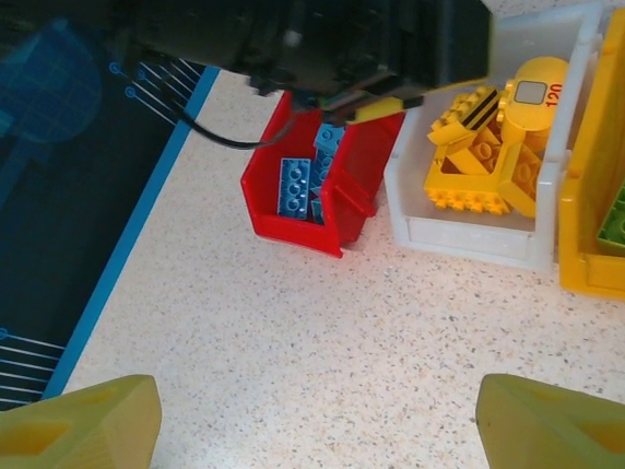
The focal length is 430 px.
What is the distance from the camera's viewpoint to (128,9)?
16.8cm

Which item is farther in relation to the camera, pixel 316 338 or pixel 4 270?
pixel 4 270

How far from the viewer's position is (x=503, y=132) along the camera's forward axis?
12.67 inches

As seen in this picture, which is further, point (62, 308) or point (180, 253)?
point (62, 308)

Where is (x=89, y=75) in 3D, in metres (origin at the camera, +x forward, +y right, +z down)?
(0.675, -0.356, -0.252)

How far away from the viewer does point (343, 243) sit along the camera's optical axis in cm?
42.9

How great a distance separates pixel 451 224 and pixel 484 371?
10.8cm

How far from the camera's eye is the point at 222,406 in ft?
1.419

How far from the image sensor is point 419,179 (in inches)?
13.79

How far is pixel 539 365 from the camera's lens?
28.6 cm

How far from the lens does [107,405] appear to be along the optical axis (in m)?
0.075

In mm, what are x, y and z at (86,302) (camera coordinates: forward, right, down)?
(711, -379, 114)

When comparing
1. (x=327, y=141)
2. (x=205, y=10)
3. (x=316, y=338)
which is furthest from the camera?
(x=327, y=141)

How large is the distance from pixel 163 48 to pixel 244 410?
33.9 centimetres

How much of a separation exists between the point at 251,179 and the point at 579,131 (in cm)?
28.9

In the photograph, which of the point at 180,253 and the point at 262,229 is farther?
the point at 180,253

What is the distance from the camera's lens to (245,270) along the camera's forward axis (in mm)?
498

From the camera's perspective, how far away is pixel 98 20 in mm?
157

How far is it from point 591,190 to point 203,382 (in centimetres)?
39.8

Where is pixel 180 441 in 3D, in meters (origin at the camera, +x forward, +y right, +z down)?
(0.444, -0.138, 0.217)

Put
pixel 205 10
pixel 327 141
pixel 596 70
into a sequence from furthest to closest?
1. pixel 327 141
2. pixel 596 70
3. pixel 205 10

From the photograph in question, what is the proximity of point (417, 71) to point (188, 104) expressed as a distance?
26.47 inches

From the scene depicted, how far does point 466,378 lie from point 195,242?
1.301 feet
